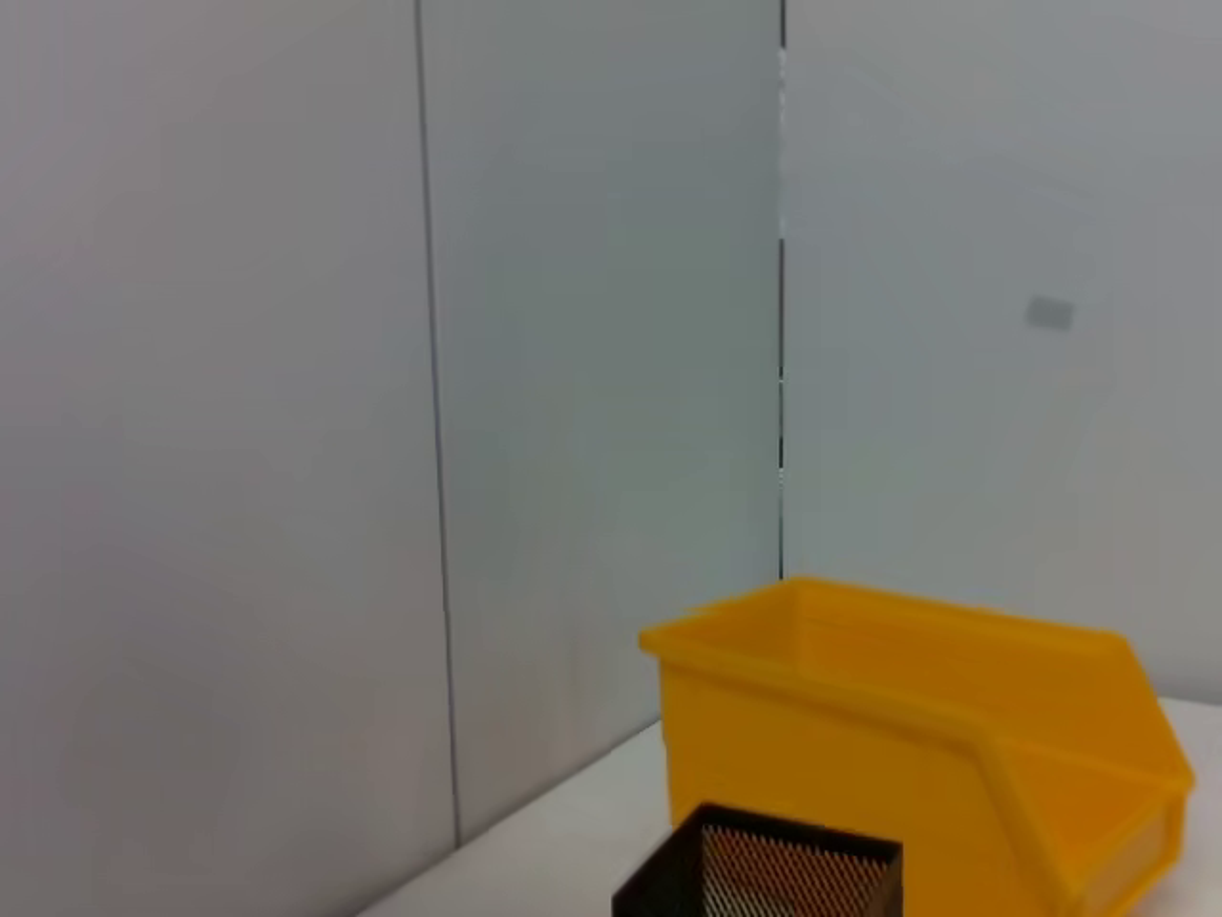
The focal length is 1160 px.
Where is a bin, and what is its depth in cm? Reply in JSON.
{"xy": [917, 726], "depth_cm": 47.4}
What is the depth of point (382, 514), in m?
0.551
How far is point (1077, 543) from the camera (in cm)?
83.2
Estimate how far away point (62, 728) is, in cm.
42.6
